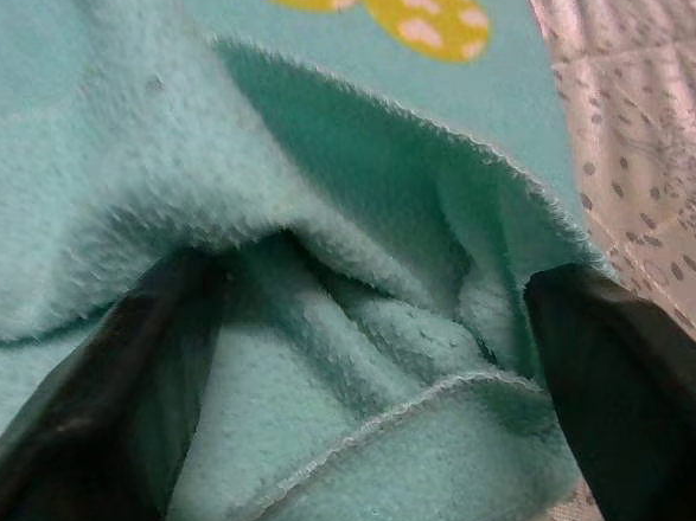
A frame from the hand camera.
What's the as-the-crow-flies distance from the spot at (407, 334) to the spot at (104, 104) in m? 0.083 meters
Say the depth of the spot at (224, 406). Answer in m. 0.092 meters
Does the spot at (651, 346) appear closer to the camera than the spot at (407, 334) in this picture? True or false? True
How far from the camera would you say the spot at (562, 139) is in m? 0.205 meters
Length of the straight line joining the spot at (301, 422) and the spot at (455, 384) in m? 0.031 meters
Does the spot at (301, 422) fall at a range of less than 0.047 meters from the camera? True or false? False
